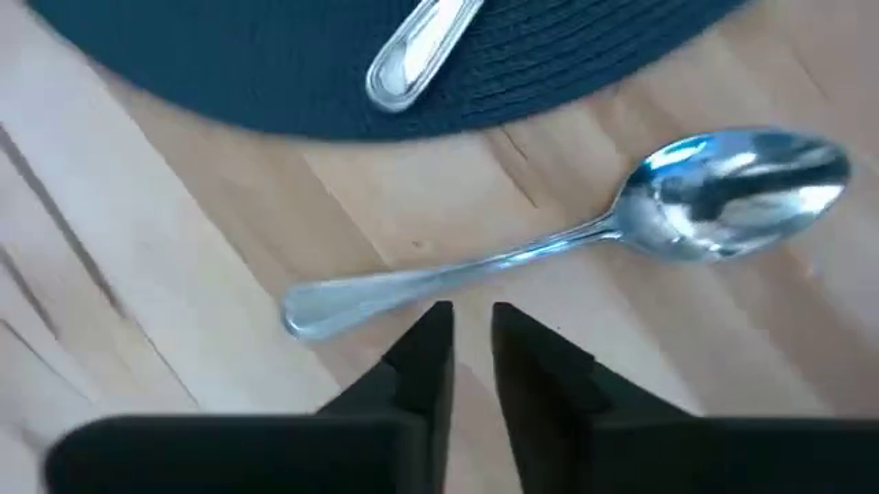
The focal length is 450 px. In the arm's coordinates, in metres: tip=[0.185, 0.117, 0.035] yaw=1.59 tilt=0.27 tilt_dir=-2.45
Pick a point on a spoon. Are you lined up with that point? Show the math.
Spoon: at (665, 210)
Spot straight below the gripper: (491, 278)
Error right in the image: about 0.056 m
Error up in the image: about 0.026 m
Image right, in the arm's axes = (cos(yaw), sin(yaw)) = (cos(1.59), sin(1.59)) = (-0.019, 1.000)
Image up, in the arm's axes = (-sin(yaw), cos(yaw)) = (-1.000, -0.019)
Move = error right * image right + error up * image up = 0.056 * (-0.019, 1.000) + 0.026 * (-1.000, -0.019) = (-0.027, 0.056) m
New position = tip + move = (0.185, 0.117) + (-0.027, 0.056) = (0.158, 0.173) m
Distance to move = sqrt((-0.027)^2 + 0.056^2) = 0.062 m
Lined up (within 0.02 m)? 0.062 >= 0.02, so no
